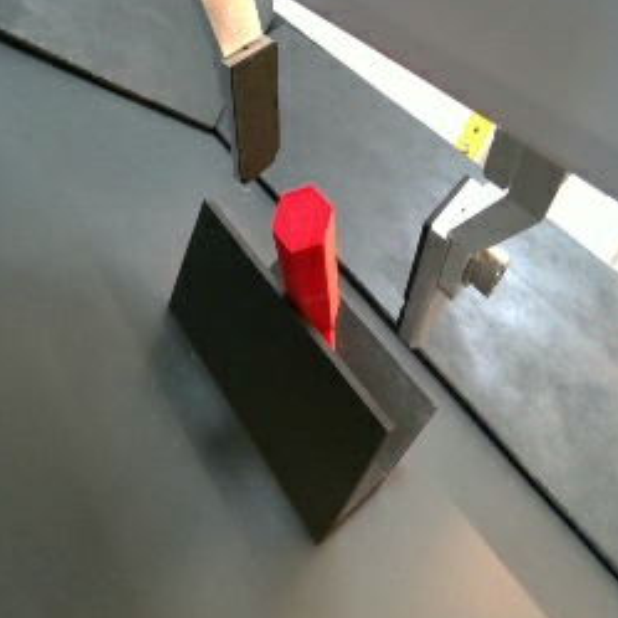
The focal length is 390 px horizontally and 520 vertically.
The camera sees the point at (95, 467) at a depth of 5 inches.
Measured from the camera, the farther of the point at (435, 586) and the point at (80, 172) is the point at (80, 172).
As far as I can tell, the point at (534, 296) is 15 inches from the camera.
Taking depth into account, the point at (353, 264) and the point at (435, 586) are 11 inches apart.
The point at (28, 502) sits 4 inches from the camera.
